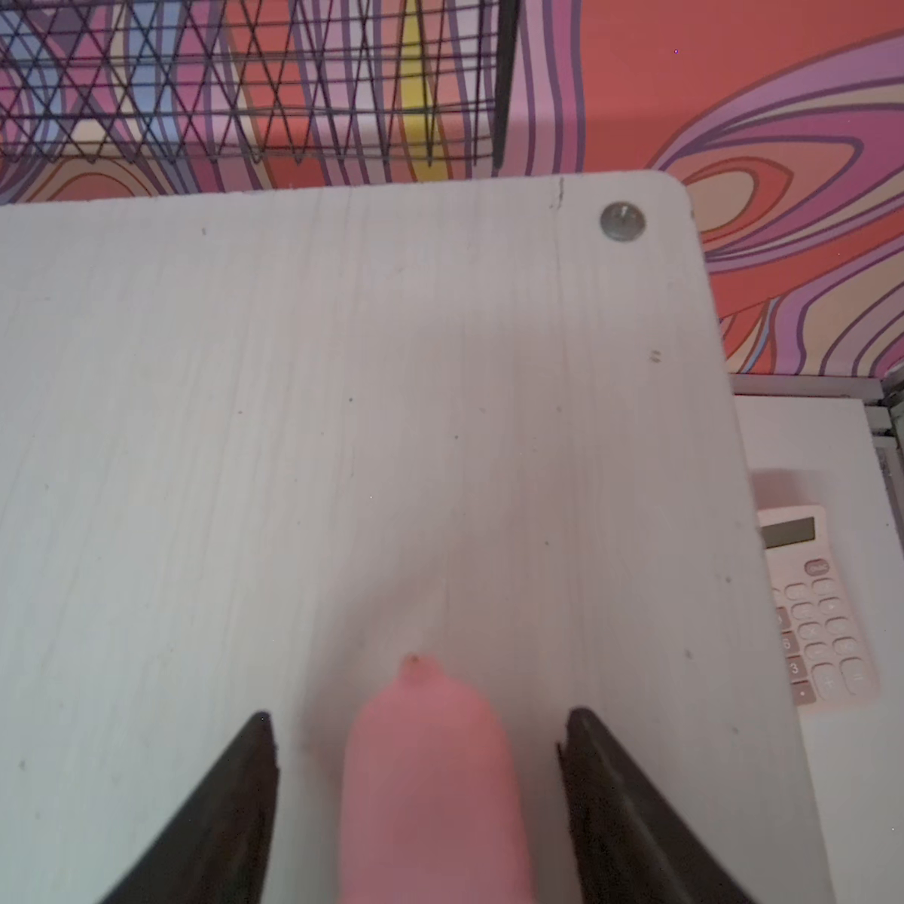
how far sideways is the pink pig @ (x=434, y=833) from the tool tip
(Unit: cm) right by 0.2 centimetres
Depth of the pink pig from the viewer? (Unit: cm) 7.3 centimetres
